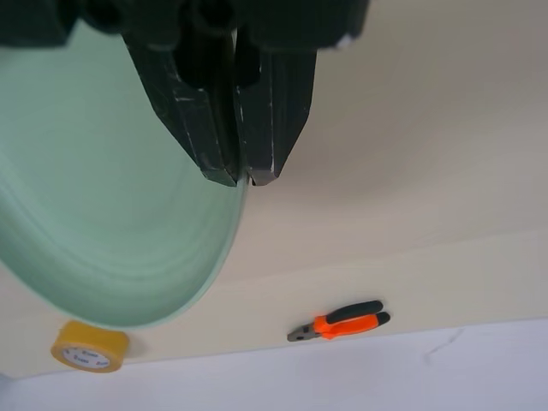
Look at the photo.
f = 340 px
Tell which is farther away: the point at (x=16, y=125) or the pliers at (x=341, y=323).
The pliers at (x=341, y=323)
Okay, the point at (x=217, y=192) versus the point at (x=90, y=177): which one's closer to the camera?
The point at (x=217, y=192)
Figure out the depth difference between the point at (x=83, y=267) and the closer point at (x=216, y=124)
105 mm
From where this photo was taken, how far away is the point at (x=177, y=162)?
135 mm
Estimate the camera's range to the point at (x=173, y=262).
147 mm
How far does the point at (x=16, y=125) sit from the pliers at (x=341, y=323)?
396 mm
